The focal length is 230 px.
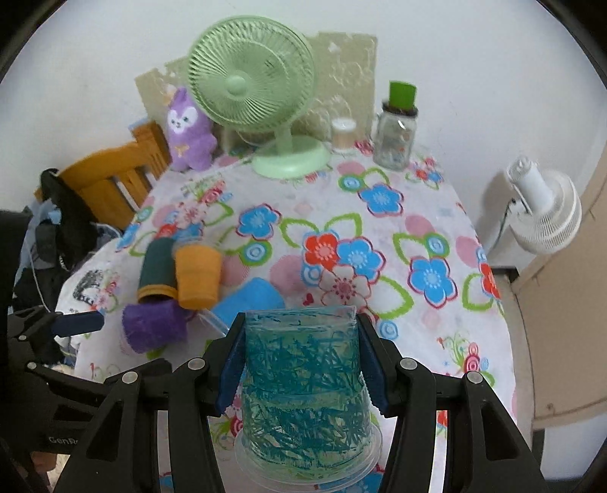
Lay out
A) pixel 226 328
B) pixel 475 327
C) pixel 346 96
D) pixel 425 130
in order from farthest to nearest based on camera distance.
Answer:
1. pixel 425 130
2. pixel 346 96
3. pixel 475 327
4. pixel 226 328

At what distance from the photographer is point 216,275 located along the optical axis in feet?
0.946

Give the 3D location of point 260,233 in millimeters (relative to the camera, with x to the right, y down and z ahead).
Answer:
(-67, -42, 371)

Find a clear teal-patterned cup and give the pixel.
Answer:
[304, 387]

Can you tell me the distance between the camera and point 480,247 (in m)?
0.322

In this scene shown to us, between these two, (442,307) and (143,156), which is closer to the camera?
(442,307)

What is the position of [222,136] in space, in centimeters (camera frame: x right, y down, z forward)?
(-21.4, -33.2, 54.2)

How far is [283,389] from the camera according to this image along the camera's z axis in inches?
3.19

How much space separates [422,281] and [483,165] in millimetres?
563

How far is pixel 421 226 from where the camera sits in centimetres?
35.4

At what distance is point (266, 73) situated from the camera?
0.243 m

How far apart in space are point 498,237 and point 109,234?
147.7cm

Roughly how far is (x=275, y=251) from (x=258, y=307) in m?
0.125

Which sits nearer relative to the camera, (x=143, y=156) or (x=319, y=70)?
(x=319, y=70)

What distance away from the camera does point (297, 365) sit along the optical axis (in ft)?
0.275

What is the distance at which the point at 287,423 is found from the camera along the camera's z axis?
0.243ft

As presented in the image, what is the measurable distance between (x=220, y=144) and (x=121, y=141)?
0.358 meters

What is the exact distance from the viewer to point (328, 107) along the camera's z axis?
471 millimetres
